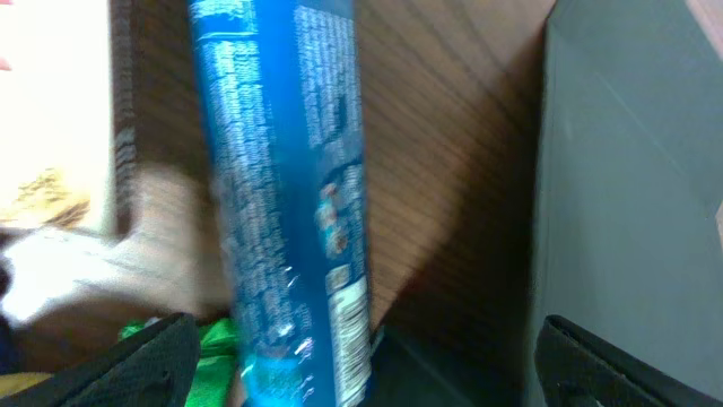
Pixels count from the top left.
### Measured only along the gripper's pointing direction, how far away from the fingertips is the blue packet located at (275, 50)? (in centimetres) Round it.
4 centimetres

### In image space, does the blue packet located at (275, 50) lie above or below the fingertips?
above

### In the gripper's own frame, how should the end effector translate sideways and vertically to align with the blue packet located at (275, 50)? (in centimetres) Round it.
left 2 centimetres, up 7 centimetres

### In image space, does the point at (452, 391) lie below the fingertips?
yes

